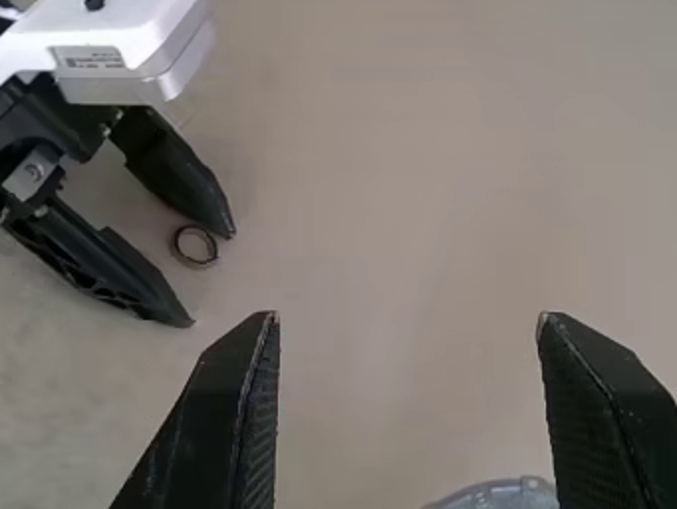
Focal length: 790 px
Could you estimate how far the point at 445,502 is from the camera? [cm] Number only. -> 24.2
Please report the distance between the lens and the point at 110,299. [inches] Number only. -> 10.9
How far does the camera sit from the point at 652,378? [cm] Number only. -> 8.3
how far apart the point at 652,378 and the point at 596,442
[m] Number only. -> 0.009
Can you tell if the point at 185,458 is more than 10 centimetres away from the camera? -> Nope
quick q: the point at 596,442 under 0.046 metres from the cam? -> Nope
